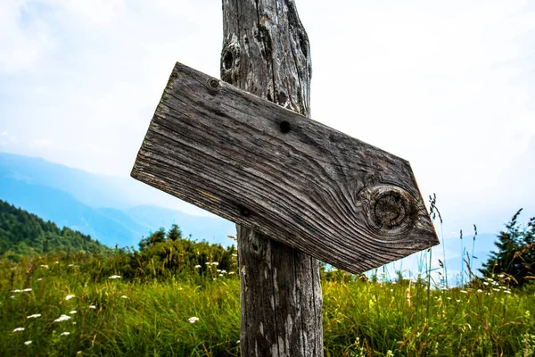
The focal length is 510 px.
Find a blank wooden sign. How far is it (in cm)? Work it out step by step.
Pixel: (282, 173)
Edge pixels: (153, 120), (437, 243)
Apparent size = √((437 - 153)² + (243 - 120)²) = 309 px
Physical size ≈ 43.5 cm
Depth = focal length × physical size / apparent size = 510 × 43.5 / 309 = 71.8 cm
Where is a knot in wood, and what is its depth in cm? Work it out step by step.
Pixel: (389, 208)
Edge pixels: (358, 193), (414, 221)
Apparent size = √((414 - 358)² + (221 - 193)²) = 63 px
Physical size ≈ 9.1 cm
Depth = focal length × physical size / apparent size = 510 × 9.1 / 63 = 73.7 cm
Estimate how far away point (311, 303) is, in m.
0.85
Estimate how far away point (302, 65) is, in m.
0.89
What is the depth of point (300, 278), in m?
0.83
